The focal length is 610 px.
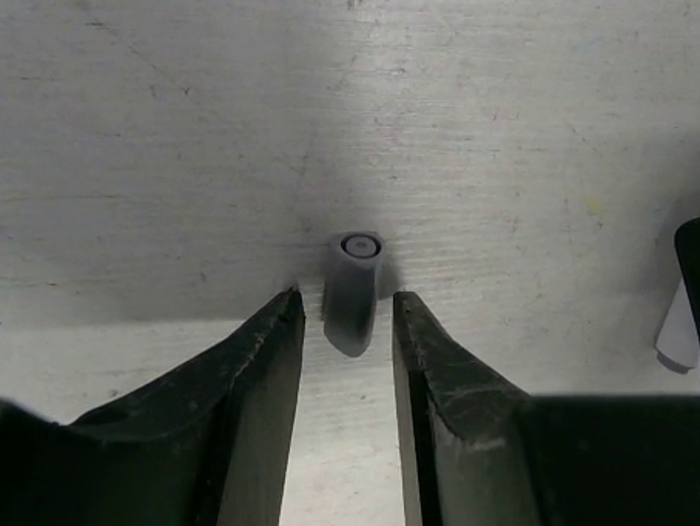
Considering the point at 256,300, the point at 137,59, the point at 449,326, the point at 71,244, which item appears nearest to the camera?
the point at 137,59

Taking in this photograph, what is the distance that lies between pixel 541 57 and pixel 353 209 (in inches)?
1.99

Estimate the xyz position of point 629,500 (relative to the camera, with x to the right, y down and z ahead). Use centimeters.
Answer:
(1.4, 1.2, 3.1)

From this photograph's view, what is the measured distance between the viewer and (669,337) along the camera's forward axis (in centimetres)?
18.5

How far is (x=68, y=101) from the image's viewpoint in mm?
108

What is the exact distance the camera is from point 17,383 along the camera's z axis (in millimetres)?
152

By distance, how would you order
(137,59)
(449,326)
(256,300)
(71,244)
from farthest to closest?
(449,326)
(256,300)
(71,244)
(137,59)

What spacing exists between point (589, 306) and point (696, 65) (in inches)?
2.89

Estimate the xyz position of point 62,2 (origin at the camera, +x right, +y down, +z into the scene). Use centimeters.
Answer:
(-4.7, -4.2, 9.7)

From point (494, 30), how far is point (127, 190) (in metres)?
0.08

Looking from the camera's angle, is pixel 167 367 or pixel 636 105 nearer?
pixel 636 105

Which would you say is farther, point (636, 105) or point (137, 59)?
point (636, 105)

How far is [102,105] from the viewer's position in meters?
0.11

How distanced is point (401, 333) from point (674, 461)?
8.3cm

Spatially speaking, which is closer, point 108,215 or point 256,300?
point 108,215

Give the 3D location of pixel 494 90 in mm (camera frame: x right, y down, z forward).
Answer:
(30, -36, 122)

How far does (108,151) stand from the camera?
116 mm

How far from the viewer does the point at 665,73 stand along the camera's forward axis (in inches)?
5.00

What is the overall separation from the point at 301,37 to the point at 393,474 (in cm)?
16.1

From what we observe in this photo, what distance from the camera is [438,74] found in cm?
11.8

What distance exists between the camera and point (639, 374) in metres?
0.20

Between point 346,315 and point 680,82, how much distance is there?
9.2 centimetres

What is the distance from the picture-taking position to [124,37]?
10.2cm
